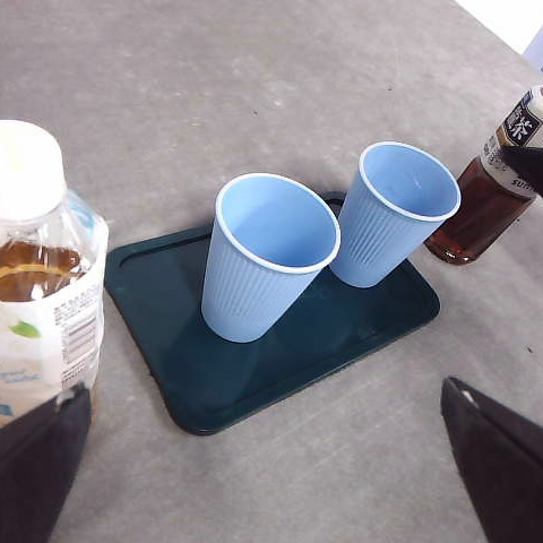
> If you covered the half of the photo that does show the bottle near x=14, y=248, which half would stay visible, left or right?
Right.
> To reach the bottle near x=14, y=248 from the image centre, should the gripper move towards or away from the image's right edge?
Away from.
